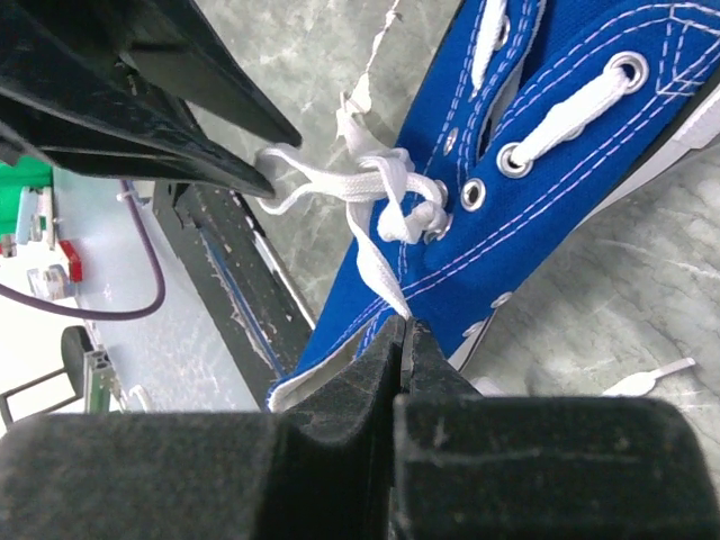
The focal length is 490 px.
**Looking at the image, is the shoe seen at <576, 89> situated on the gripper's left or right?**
right

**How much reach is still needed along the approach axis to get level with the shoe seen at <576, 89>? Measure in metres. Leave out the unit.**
0.027

